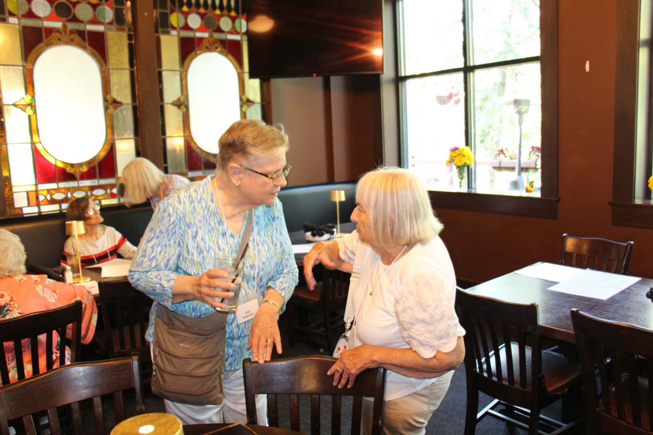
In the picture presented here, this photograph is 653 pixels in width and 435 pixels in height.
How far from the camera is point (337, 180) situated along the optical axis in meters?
6.39

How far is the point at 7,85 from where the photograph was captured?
427 cm

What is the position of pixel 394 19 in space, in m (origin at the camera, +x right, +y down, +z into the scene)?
(0.83, -2.45, 5.93)

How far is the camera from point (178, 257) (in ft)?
5.39

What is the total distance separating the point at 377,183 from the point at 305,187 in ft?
14.0

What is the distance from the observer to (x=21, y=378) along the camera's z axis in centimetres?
207

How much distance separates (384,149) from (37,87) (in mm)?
3794

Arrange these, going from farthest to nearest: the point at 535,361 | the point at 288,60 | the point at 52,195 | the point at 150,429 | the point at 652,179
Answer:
the point at 288,60 > the point at 52,195 > the point at 652,179 > the point at 535,361 > the point at 150,429

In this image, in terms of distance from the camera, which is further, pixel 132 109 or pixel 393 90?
pixel 393 90

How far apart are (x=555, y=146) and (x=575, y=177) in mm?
327

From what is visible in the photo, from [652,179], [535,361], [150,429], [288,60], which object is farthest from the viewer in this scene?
[288,60]

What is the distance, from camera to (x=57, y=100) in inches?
179

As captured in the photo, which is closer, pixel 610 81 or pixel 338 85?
pixel 610 81

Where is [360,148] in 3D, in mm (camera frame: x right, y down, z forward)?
(464, -925, 6465)

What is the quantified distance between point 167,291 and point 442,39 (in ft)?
15.9

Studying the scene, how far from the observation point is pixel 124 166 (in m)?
4.93

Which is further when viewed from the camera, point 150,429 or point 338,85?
point 338,85

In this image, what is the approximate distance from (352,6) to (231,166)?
429 centimetres

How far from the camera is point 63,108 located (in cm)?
459

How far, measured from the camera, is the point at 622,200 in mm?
3812

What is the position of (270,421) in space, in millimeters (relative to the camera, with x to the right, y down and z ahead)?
(-173, 635, 1489)

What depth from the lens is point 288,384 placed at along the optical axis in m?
1.49

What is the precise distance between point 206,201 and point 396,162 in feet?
15.7
